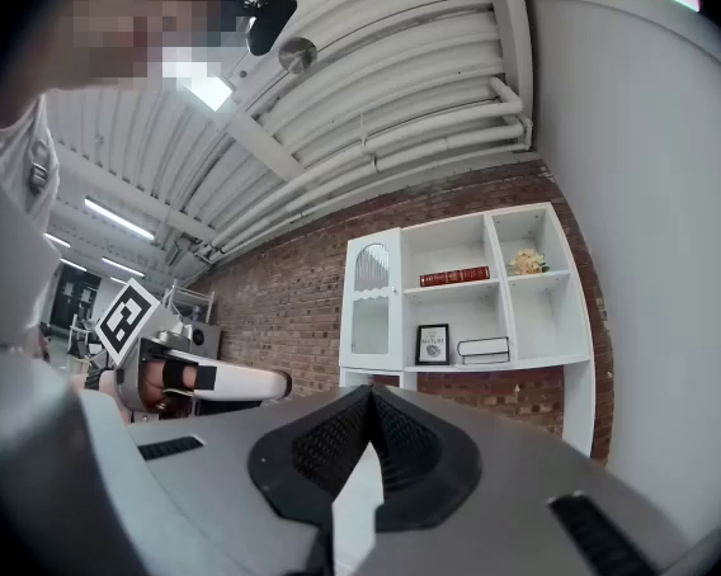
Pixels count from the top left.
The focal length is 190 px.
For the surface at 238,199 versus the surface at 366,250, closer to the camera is the surface at 366,250.
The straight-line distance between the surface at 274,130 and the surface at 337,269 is 4.4 ft.
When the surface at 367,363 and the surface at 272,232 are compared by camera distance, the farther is the surface at 272,232.
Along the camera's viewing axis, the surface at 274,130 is 4.3 ft out.
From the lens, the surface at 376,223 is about 4.7 ft away.
